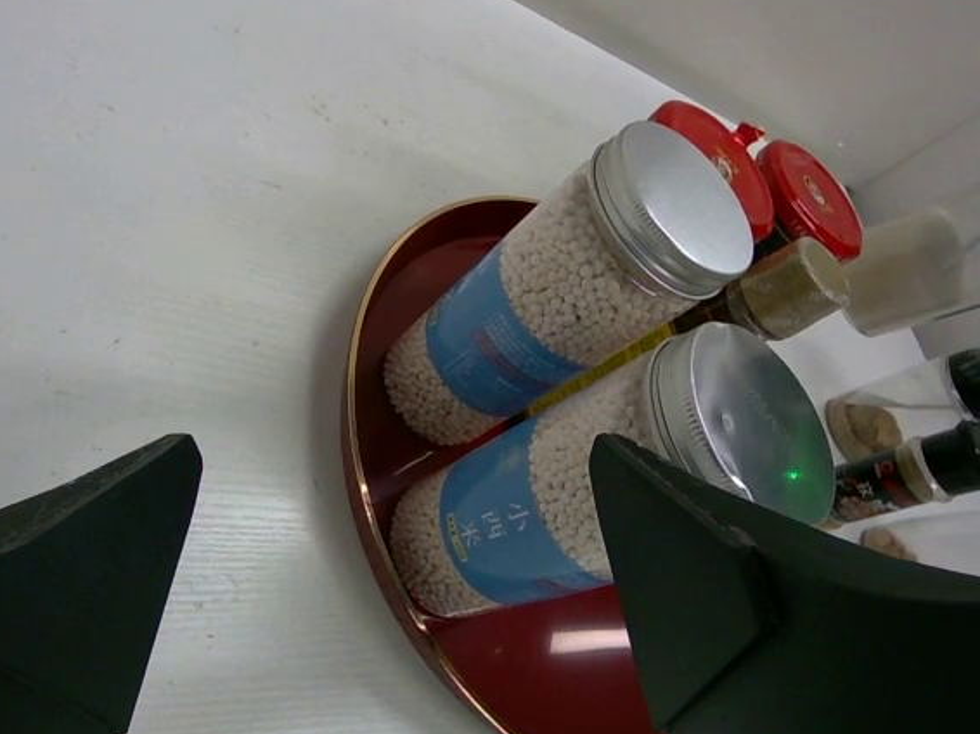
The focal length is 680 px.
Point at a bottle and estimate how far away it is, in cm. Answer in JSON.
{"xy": [935, 468], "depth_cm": 38.9}
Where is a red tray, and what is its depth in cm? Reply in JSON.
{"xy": [548, 667], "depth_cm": 28.6}
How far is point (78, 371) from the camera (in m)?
0.240
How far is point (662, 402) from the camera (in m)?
0.165
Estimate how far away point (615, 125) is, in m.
0.538
